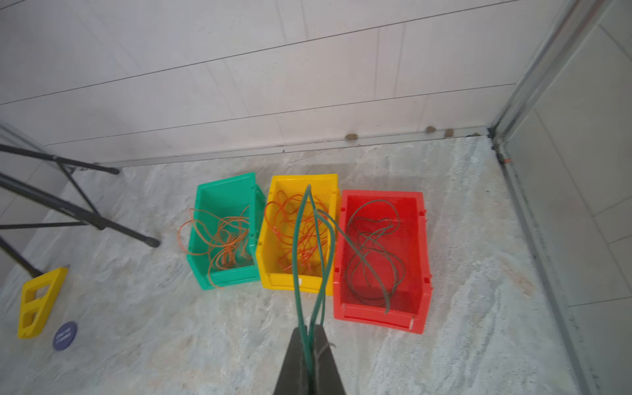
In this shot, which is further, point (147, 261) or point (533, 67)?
point (147, 261)

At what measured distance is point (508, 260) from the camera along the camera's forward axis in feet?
1.113

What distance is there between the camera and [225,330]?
0.389 meters

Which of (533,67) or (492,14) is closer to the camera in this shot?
(492,14)

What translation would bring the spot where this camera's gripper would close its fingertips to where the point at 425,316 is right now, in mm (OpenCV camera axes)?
(156, 80, 195)

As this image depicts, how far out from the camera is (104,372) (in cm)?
40.2

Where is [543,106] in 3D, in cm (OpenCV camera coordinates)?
(38.8, -15.7, 36.1)

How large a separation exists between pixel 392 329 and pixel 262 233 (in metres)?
0.244

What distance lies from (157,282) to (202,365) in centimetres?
19.4

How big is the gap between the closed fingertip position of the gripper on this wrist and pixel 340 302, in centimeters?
24.2

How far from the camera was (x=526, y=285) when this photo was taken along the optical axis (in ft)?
1.055

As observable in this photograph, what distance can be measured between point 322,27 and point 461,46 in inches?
8.81

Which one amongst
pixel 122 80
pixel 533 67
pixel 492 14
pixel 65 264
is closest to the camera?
pixel 492 14

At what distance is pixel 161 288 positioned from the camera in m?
0.454

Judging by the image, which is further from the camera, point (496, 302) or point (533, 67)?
point (533, 67)

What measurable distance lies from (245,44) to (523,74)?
473mm

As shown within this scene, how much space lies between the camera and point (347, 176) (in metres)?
0.469

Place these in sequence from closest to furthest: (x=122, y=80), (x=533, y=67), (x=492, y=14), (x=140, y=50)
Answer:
(x=492, y=14)
(x=533, y=67)
(x=140, y=50)
(x=122, y=80)

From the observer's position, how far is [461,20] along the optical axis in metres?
0.327

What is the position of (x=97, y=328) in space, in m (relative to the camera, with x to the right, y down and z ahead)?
(-0.420, 0.224, 0.445)

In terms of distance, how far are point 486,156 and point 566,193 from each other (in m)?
0.121

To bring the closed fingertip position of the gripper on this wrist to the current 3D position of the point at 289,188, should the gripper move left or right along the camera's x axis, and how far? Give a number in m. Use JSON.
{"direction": "left", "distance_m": 0.032}

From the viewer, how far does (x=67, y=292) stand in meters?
0.503

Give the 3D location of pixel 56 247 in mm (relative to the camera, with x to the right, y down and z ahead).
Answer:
(-648, 90, 572)

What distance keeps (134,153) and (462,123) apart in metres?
0.866

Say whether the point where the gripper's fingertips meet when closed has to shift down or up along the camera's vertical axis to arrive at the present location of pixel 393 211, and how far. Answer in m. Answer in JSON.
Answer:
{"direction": "up", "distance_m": 0.046}

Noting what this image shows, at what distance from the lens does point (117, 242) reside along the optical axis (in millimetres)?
535
